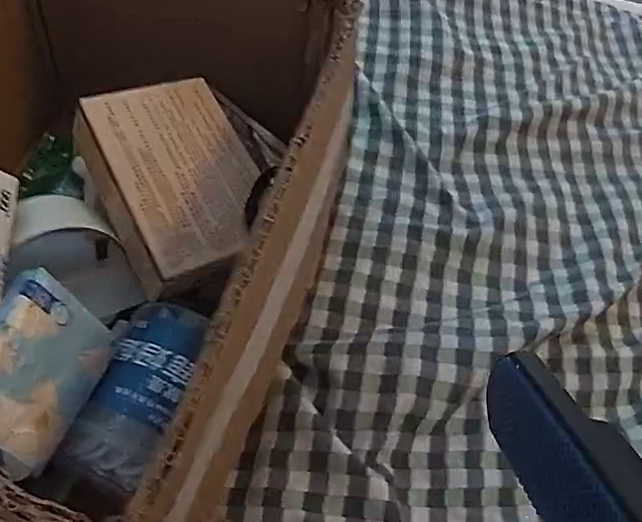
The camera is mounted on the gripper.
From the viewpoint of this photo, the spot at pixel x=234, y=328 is 7.2 in away.
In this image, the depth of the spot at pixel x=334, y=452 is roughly 11.3 in.
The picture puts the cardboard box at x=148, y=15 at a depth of 13.2 in.
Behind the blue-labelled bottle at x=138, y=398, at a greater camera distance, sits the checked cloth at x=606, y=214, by 6.6 in.
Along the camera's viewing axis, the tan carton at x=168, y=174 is 10.9 in out.
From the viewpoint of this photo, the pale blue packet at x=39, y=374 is 8.8 in away.
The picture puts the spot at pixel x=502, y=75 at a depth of 19.1 in.
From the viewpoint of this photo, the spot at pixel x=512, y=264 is 15.3 in away.
